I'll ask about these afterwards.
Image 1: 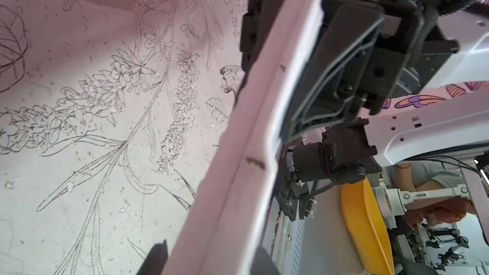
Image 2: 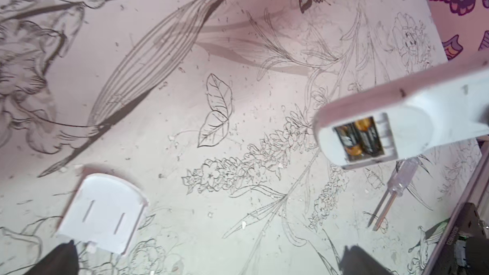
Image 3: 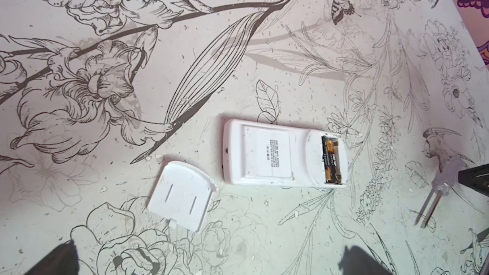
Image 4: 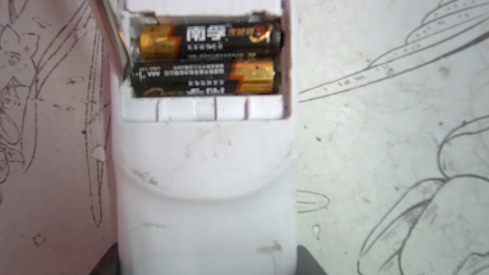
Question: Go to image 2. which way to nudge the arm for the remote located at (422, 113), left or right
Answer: right

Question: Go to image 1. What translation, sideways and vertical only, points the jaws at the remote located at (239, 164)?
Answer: right 9 mm, then up 40 mm

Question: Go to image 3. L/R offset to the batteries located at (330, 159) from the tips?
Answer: right 135 mm

